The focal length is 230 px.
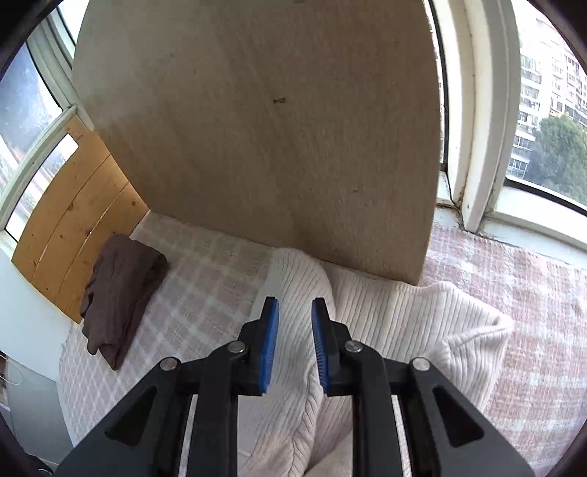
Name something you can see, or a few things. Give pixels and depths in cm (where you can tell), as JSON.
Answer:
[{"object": "tan board", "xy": [256, 128], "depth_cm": 12.0}, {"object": "folded brown garment", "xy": [117, 289]}, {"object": "sweater", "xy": [396, 319], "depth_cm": 12.7}]

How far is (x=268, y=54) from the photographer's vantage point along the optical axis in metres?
0.080

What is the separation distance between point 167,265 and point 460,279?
0.871 ft

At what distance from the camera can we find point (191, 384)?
0.205 ft

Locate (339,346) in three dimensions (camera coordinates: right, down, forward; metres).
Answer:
(0.018, 0.039, 0.081)

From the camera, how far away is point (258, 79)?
9.4 centimetres

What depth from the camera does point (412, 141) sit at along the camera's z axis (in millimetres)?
84

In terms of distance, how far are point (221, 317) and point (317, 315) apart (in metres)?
0.094

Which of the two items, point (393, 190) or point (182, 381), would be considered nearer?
point (182, 381)

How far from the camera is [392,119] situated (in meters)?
0.081

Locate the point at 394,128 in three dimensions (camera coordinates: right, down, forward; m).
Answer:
(0.045, -0.053, 0.084)

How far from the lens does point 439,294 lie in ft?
0.407

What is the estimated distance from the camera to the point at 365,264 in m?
0.155

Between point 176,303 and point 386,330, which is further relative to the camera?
point 176,303

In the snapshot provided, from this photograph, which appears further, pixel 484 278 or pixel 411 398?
pixel 484 278

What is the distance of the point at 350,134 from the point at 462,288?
4.82 inches

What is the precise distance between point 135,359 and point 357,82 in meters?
0.279

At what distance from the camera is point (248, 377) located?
6.7cm
